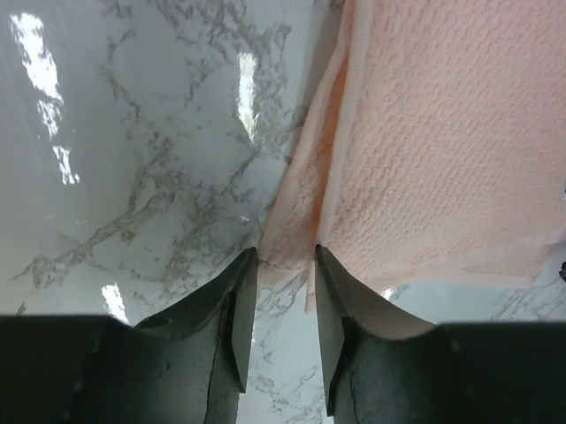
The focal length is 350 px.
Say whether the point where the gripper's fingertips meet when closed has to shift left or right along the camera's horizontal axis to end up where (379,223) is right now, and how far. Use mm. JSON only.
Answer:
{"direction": "right", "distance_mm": 45}

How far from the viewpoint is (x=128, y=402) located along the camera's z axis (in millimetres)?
40

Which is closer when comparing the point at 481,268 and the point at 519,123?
the point at 519,123

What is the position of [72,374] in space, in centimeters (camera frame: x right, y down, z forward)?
(-1.9, 1.4, 3.1)

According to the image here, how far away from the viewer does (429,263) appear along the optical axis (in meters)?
0.204

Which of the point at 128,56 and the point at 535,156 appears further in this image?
the point at 535,156

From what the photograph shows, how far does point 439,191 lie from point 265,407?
0.584 ft

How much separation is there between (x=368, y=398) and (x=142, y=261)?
0.103 meters

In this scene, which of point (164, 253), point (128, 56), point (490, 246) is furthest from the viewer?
point (490, 246)

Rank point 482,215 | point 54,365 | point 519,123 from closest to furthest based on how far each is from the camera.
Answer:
point 54,365
point 519,123
point 482,215

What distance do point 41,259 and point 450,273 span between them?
0.714ft

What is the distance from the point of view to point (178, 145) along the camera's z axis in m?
0.116

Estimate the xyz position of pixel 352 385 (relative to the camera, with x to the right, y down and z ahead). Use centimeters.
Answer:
(1.2, 3.3, 6.6)

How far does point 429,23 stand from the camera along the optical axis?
0.123m

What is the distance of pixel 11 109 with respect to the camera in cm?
9.3

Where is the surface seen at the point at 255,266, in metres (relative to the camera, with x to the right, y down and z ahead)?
(-0.013, 0.021, 0.136)

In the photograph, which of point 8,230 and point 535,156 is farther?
point 535,156

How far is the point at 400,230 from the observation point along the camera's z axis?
174mm

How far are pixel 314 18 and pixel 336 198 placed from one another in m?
0.069

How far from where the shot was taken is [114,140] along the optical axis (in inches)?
4.23

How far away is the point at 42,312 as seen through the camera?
5.10 inches

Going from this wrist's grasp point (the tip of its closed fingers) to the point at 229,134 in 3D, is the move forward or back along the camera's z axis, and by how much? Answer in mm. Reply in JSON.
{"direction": "back", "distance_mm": 29}

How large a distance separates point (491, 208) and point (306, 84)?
0.458 ft

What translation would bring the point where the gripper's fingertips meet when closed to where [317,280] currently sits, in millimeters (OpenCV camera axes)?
(14, 10, -1)

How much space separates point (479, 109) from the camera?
0.155 meters

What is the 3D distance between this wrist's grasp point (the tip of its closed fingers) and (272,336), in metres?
0.065

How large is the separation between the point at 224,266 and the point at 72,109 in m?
0.082
